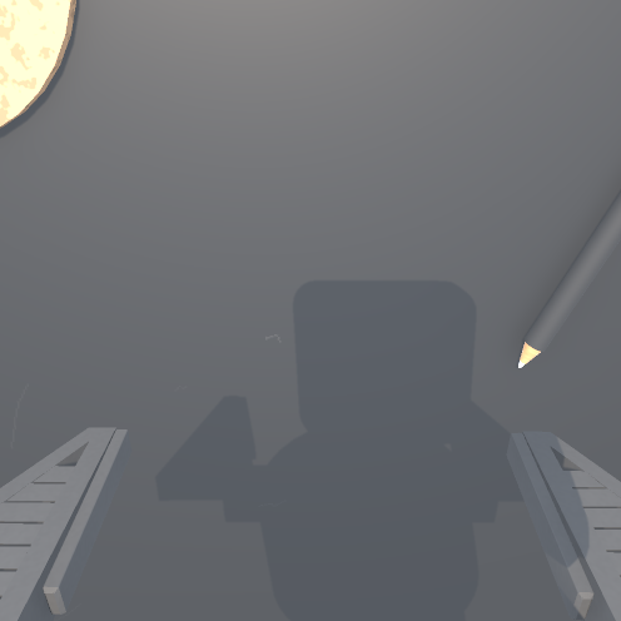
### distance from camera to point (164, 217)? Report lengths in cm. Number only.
17

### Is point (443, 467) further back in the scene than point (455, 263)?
yes

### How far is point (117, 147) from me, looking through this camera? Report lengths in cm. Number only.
16

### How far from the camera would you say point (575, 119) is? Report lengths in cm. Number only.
15

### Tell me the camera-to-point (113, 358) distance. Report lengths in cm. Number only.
19

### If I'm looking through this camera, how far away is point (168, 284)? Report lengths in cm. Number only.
18

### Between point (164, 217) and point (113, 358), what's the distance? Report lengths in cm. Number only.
5

